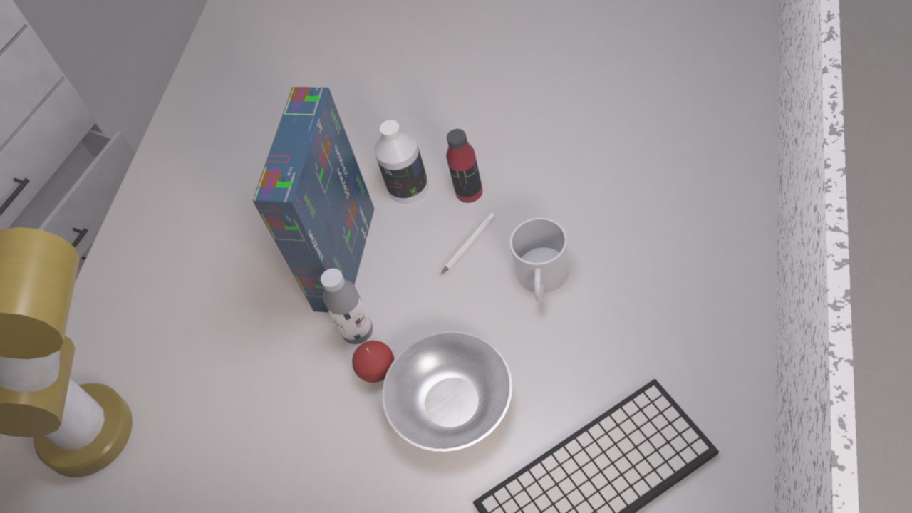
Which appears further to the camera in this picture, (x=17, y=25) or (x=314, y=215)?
(x=17, y=25)

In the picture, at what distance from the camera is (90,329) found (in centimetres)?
149.7

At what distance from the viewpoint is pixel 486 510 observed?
122.0 cm

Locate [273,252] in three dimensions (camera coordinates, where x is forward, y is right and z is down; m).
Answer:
(1.526, -0.296, -0.006)

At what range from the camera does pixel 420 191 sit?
60.12 inches

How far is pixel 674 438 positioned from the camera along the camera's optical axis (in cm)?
123.5

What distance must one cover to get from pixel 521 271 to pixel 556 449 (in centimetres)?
26.9

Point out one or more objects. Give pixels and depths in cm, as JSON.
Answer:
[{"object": "keyboard", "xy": [609, 462], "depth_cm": 122.8}, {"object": "bottle", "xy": [345, 307], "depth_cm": 132.1}]

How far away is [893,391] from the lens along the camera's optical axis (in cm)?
188.6

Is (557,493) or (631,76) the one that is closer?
(557,493)

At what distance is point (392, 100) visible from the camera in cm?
167.4

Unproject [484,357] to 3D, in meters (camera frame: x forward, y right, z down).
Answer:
(1.332, 0.040, 0.143)

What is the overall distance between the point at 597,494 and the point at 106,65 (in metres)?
2.205

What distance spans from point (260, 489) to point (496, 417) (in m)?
0.344

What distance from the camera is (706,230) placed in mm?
1422

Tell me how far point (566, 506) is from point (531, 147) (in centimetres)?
61.8

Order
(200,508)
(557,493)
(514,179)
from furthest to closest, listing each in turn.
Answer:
(514,179)
(200,508)
(557,493)

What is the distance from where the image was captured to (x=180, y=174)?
1655 millimetres
